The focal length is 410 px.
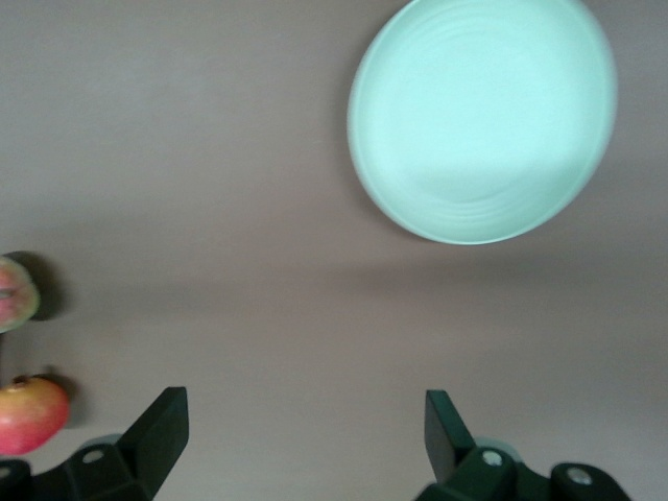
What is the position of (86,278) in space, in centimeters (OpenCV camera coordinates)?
(-27.3, 2.8, 43.7)

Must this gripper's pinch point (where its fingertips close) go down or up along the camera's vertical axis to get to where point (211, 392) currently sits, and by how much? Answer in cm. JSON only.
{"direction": "down", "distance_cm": 10.6}

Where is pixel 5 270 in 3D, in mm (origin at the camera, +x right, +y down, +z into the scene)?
(-324, 18, 392)

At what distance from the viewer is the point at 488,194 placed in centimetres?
39.2

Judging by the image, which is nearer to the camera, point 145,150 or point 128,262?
point 145,150

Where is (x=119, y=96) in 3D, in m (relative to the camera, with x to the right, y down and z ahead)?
(-0.206, -0.148, 0.380)

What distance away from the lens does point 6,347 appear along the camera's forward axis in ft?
1.53

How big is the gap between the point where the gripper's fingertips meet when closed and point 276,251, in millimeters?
268

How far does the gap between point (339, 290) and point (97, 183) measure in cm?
27.0

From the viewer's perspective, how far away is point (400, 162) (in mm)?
383

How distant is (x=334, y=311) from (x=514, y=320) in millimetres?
194

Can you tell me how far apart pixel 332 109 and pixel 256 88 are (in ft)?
0.24

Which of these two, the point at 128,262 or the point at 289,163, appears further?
the point at 128,262

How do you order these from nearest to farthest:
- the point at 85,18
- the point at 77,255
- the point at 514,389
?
the point at 85,18 → the point at 77,255 → the point at 514,389

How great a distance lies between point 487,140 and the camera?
377 mm

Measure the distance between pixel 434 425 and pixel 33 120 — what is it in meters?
0.46

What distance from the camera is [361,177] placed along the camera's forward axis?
1.224 ft

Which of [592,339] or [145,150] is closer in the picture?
[145,150]

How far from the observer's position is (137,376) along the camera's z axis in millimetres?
472

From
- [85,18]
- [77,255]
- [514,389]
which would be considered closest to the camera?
[85,18]

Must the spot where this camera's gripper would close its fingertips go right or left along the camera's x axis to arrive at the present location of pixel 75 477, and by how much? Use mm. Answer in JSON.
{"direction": "left", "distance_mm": 53}

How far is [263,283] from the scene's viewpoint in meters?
0.43

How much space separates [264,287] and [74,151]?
0.759 feet

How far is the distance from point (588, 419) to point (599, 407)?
0.02 meters

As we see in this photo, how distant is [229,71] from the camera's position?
370 millimetres

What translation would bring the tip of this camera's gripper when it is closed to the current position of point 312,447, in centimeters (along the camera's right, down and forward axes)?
(-1.9, 17.9, 32.9)

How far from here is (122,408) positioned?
1.597ft
